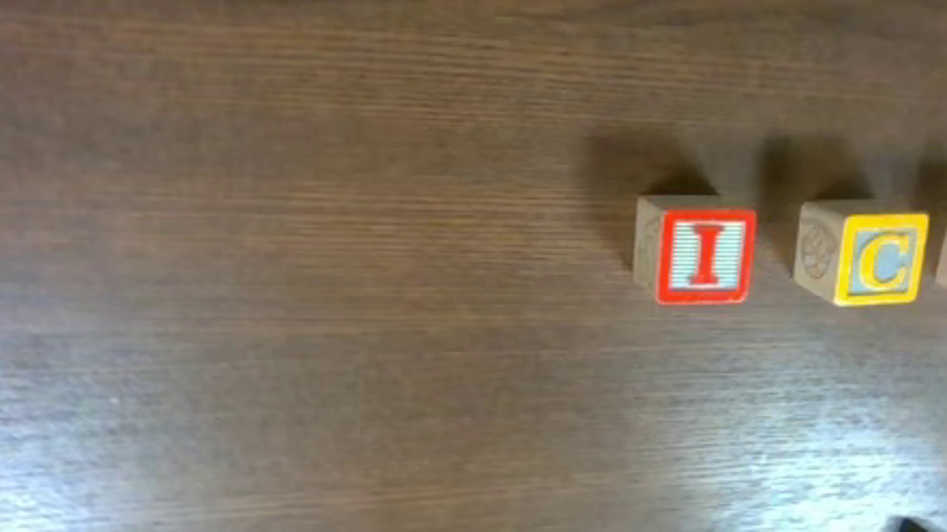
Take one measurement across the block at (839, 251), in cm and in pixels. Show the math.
Real span: about 4.0 cm
Edges: (795, 248), (921, 258)
Apparent span = sqrt((921 - 795)^2 + (258 - 248)^2) = 126 px
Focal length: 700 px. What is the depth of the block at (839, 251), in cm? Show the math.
Distance from the camera = focal length * real span / apparent span = 700 * 4.0 / 126 = 22.2 cm
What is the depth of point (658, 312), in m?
0.252
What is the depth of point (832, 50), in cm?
23.1
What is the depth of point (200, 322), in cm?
22.9
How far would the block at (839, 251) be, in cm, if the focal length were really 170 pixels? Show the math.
Distance from the camera = focal length * real span / apparent span = 170 * 4.0 / 126 = 5.4 cm
